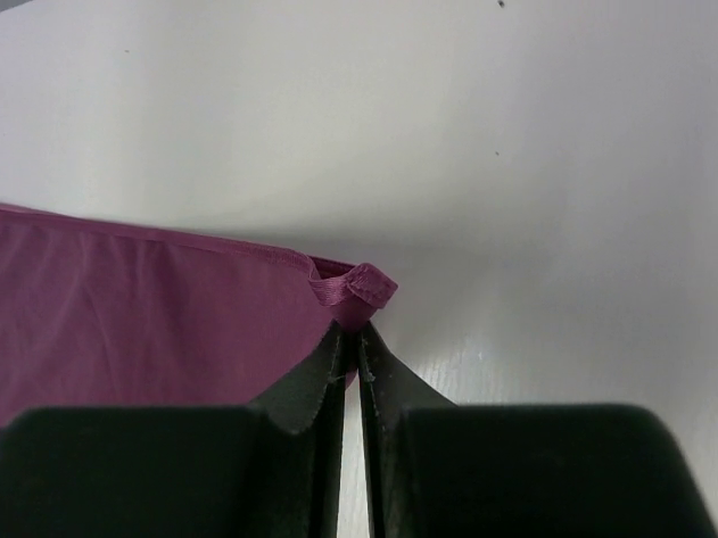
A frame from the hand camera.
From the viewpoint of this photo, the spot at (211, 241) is 264 mm away.
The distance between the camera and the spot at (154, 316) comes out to 285 mm.
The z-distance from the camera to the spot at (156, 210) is 292 mm.
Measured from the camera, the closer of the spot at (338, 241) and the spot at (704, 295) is the spot at (704, 295).
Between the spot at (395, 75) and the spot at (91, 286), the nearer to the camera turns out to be the spot at (395, 75).
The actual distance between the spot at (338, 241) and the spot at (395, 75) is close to 84 mm.
